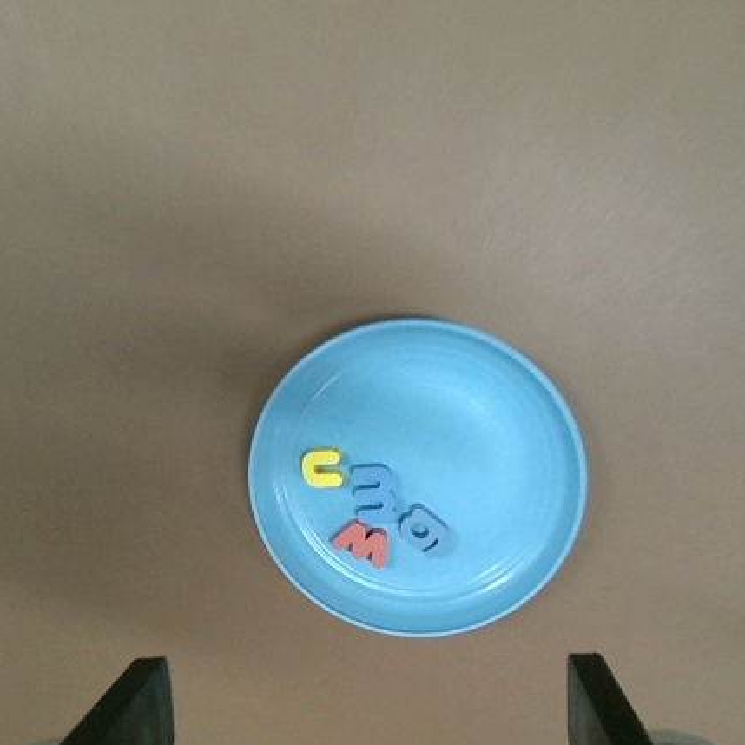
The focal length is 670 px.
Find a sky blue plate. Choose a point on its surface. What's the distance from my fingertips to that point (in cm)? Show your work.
Where the fingertips would meet: pixel (371, 664), depth ≈ 16.4 cm
Sky blue plate: pixel (433, 400), depth ≈ 39.8 cm
Ahead = object depth − fingertip depth = 39.8 − 16.4 = 23.4 cm
Right of the fingertips ≈ 2.1 cm
Down from the fingertips ≈ -7.1 cm
Straight-line distance = √(ahead² + right² + down²) = √(23.4² + 2.1² + (-7.1)²) = 24.5 cm
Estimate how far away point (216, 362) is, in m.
0.404
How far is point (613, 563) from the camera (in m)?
0.423
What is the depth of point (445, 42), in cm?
35.3
